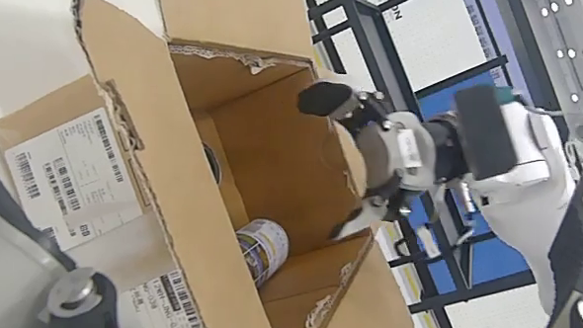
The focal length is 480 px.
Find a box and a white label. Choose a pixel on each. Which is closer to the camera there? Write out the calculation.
Box: at (274, 150), depth ~ 60.9 cm
White label: at (72, 183), depth ~ 31.8 cm
Depths: 31.8 < 60.9
Answer: white label
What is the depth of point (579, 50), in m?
6.171
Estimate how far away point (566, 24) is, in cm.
614.3
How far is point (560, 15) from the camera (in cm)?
614.9
